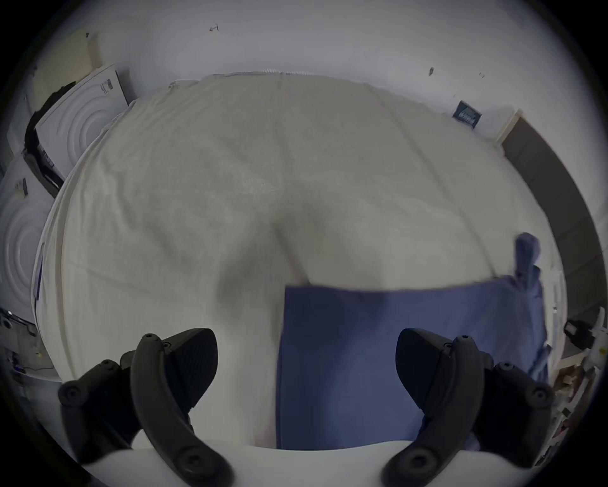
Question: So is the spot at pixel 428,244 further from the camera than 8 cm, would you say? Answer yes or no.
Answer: Yes

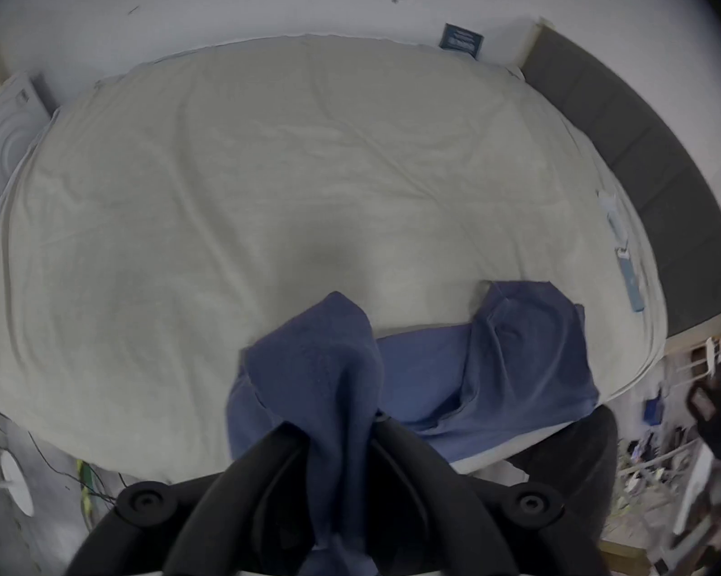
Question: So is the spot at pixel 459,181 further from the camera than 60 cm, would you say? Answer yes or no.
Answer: No

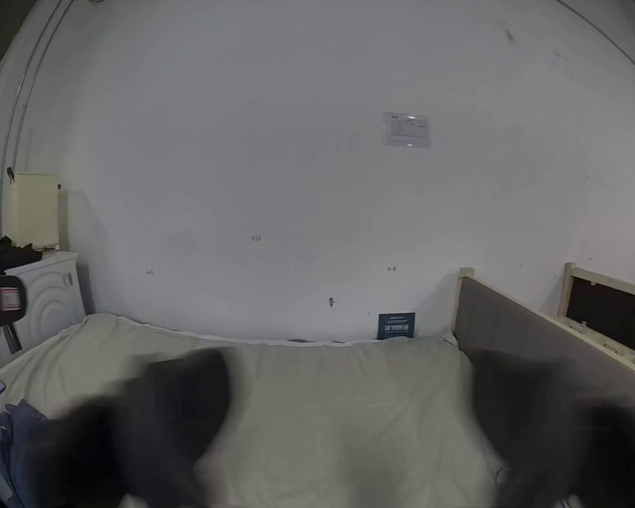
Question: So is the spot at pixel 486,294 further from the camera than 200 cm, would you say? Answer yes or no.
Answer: No

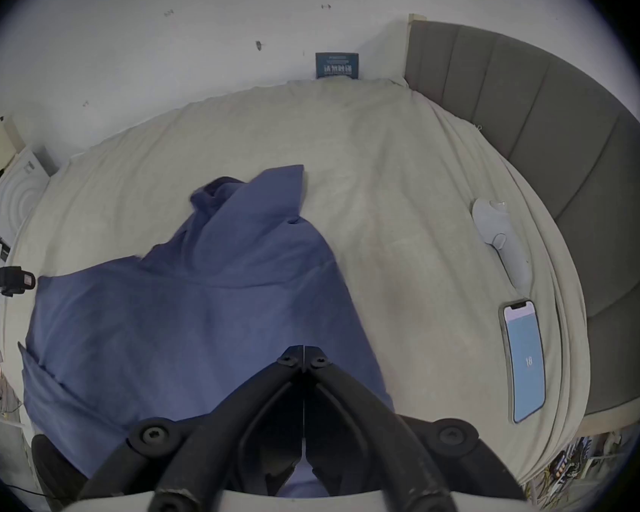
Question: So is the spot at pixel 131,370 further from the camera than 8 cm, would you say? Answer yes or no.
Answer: Yes

